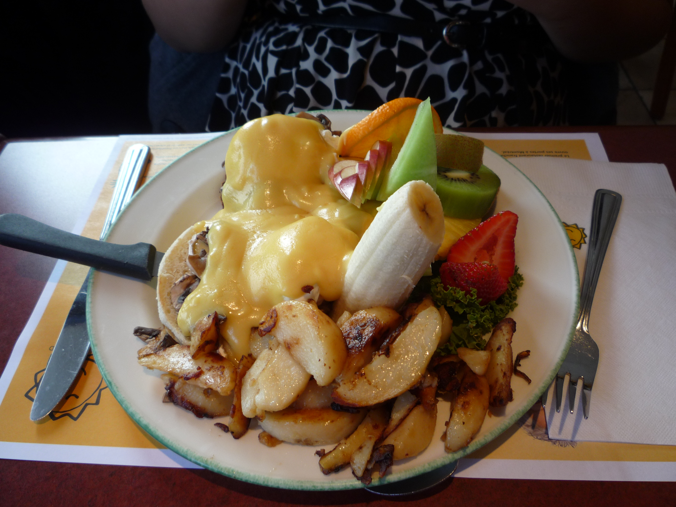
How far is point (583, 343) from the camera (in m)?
0.314
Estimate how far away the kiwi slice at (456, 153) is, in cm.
37.2
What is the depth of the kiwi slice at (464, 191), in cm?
35.4
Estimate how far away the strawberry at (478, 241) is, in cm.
32.5
